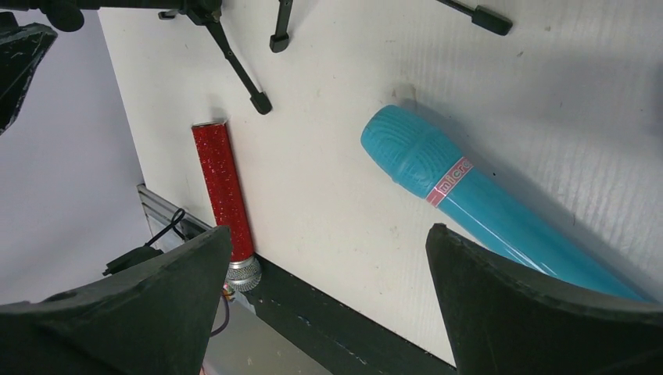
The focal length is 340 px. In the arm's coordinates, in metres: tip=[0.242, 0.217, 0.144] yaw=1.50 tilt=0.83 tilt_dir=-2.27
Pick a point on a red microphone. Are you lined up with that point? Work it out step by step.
Red microphone: at (210, 133)
Going straight down, the gripper lands at: (424, 175)
Error right in the image ≈ -0.279 m
Error up in the image ≈ -0.026 m, ignoring height (the point only appears above the landing spot because of the viewpoint)
Image right, in the arm's axes = (cos(yaw), sin(yaw)) = (cos(1.50), sin(1.50)) = (0.071, 0.997)
Image up, in the arm's axes = (-sin(yaw), cos(yaw)) = (-0.997, 0.071)
Move = error right × image right + error up × image up = -0.279 × (0.071, 0.997) + (-0.026) × (-0.997, 0.071) = (0.006, -0.280) m
Goal = tip + move = (0.242, 0.217) + (0.006, -0.280) = (0.248, -0.063) m
Distance to move = √(0.006² + (-0.280)²) = 0.280 m
Lined up (within 0.02 m)? 0.280 ≥ 0.02, so no
